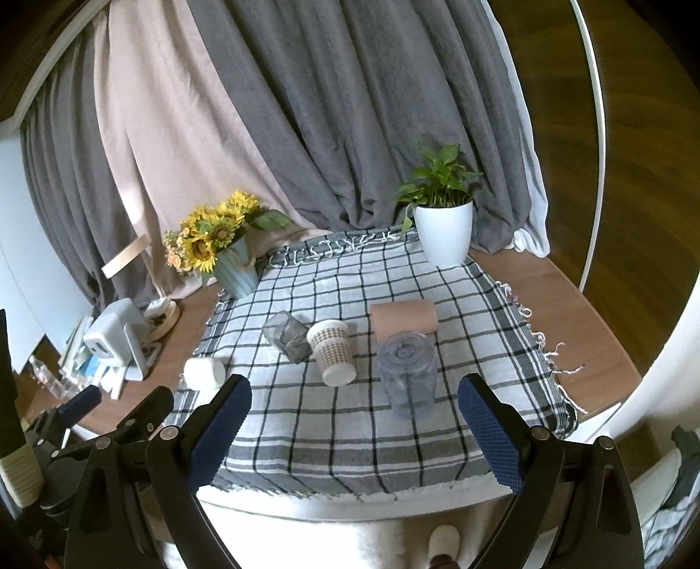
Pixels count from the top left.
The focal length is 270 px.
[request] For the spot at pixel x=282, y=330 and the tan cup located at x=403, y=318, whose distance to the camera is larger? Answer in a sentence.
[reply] Of the spot at pixel x=282, y=330 and the tan cup located at x=403, y=318, the camera is farther from the spot at pixel x=282, y=330.
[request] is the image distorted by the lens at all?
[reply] Yes, it has a wide-angle look with straight edges bowing into curves.
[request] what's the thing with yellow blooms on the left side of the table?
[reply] a vase of sunflowers
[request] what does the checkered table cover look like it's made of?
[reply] woven fabric
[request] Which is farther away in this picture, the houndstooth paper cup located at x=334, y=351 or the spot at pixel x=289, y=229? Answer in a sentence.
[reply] Between the houndstooth paper cup located at x=334, y=351 and the spot at pixel x=289, y=229, the one lying at greater depth is the spot at pixel x=289, y=229.
